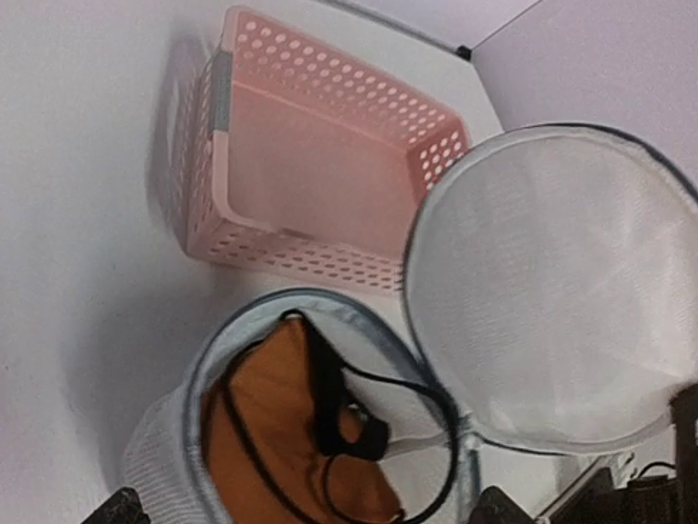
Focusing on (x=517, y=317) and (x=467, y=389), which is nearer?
(x=517, y=317)

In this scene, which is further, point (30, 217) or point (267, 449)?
point (30, 217)

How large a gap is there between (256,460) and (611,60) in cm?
80.0

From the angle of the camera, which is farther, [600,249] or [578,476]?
[578,476]

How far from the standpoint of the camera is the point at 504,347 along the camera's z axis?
221mm

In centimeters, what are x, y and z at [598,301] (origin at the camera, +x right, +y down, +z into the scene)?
(10.9, 1.7, 19.3)

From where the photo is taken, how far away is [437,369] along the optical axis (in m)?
0.246

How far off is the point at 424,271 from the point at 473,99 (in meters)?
0.630

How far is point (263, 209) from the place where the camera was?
405 mm

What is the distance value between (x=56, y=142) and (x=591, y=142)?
339 millimetres

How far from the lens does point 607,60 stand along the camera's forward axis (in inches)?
27.22

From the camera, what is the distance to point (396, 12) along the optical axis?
0.738 metres

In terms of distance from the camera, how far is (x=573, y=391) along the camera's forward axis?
208 millimetres

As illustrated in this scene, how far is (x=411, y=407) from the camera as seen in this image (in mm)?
253

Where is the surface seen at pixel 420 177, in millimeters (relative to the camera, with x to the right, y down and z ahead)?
(82, -96, 551)

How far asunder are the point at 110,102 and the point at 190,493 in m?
0.311

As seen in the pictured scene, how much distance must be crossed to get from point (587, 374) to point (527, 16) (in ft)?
2.665

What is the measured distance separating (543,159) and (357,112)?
1.125 ft

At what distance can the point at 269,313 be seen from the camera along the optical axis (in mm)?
233

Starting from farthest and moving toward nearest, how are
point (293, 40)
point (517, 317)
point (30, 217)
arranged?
point (293, 40) → point (30, 217) → point (517, 317)

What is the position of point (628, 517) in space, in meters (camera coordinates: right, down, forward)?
(0.347, 0.307, 0.473)

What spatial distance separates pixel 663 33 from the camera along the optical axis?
612 mm

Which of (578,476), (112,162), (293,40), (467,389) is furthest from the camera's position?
(578,476)
